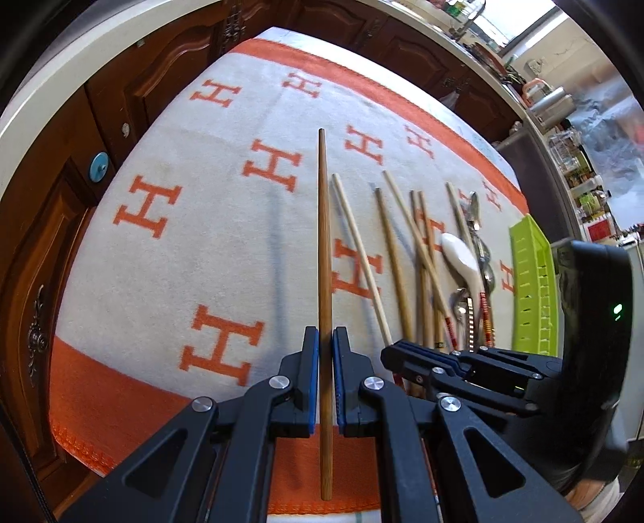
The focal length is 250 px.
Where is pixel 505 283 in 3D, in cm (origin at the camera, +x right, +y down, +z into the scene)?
(26.9, 1.5, 28.7)

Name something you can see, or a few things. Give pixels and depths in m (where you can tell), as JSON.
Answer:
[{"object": "cluttered counter", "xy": [556, 101]}, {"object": "lime green plastic basket", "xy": [535, 290]}, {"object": "brown wooden chopstick", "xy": [324, 225], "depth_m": 0.143}]

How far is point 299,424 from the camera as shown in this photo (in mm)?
69

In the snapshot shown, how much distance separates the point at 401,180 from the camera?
249 mm

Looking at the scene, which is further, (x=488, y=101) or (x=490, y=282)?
(x=488, y=101)

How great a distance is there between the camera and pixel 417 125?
1.004 feet

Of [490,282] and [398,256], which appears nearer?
[398,256]

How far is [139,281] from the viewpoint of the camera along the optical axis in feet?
0.441

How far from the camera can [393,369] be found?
154 millimetres

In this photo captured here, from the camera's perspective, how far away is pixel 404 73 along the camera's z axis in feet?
2.232

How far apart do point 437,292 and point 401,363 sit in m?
0.093

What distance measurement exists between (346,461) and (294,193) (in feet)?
0.718

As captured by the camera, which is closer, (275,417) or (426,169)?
(275,417)

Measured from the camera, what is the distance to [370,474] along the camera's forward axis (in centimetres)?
15.3

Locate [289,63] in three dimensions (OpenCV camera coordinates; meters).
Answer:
(-0.043, -0.289, 0.249)

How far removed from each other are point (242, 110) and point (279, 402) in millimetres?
248

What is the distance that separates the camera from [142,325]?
0.128 meters

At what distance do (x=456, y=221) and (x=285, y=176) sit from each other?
0.211m
